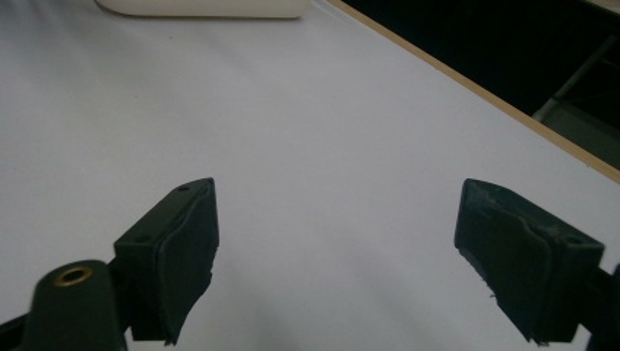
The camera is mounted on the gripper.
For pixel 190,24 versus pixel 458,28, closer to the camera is pixel 190,24.
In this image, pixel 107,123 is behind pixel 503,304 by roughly 12 centimeters.
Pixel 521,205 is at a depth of 8 centimeters.
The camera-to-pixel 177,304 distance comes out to 7 centimeters.
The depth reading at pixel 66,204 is 15 centimeters.
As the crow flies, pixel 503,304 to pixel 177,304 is 8 centimeters.
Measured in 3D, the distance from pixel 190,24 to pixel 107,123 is 18 centimeters.
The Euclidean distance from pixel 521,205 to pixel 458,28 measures 153 centimeters.
